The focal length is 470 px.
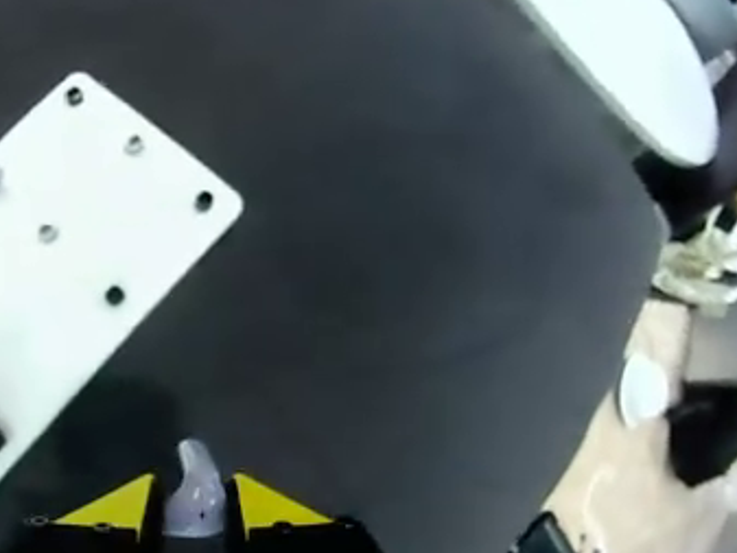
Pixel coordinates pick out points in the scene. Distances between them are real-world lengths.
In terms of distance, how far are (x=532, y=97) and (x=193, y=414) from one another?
1.324 ft

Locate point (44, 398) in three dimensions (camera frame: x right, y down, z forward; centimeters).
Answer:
(-18.4, 7.1, 21.4)

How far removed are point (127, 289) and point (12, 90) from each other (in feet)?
0.603

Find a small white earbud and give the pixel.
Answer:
[193, 490]

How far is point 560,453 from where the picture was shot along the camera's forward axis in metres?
0.348

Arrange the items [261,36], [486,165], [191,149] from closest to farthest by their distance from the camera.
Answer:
[191,149] → [261,36] → [486,165]

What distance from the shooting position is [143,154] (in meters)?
0.265

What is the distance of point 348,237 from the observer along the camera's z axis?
31.0 centimetres

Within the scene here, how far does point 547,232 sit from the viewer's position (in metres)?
0.378

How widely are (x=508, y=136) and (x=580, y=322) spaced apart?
0.166 meters

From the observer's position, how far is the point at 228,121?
0.972 ft

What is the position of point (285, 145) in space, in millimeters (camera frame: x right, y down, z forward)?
(-53, -90, 307)

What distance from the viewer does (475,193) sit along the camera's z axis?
1.171ft

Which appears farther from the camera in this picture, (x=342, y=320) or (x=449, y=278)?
(x=449, y=278)

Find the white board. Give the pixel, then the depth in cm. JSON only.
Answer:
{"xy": [55, 274], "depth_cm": 22.9}

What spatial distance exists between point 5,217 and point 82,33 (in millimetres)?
162

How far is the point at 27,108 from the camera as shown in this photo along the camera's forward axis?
0.245m

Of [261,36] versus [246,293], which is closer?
[246,293]

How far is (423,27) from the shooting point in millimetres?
381
